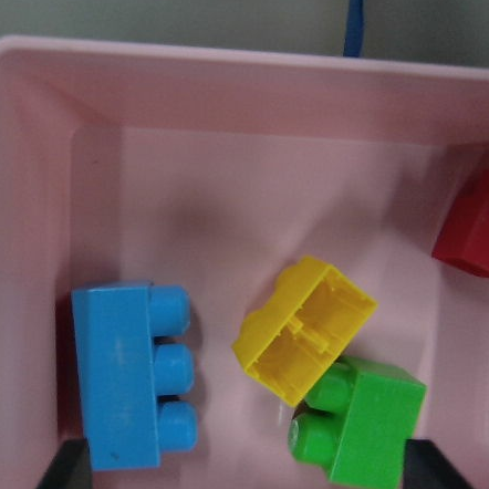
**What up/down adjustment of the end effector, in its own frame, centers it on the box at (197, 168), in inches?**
The TCP, moving up or down in the end effector's frame to center on the box at (197, 168), needs to go 3.7 in up.

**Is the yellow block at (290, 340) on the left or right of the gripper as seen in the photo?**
Pretty sure it's right.

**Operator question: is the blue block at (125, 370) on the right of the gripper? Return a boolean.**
False

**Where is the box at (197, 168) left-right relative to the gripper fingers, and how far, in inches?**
0.8 in to the left to line up with the box at (197, 168).

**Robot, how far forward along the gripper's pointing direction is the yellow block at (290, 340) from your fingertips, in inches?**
About 4.5 in.

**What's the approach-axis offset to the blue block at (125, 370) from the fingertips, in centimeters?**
10.5 cm or so.

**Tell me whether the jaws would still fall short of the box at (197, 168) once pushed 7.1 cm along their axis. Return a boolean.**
True

